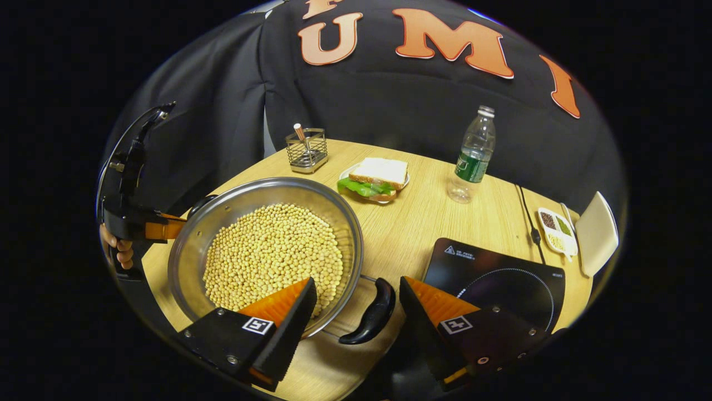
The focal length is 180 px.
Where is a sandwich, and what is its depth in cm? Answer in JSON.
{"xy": [376, 179], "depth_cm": 32.6}
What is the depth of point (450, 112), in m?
0.413
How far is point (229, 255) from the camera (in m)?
0.202
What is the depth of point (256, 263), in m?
0.201
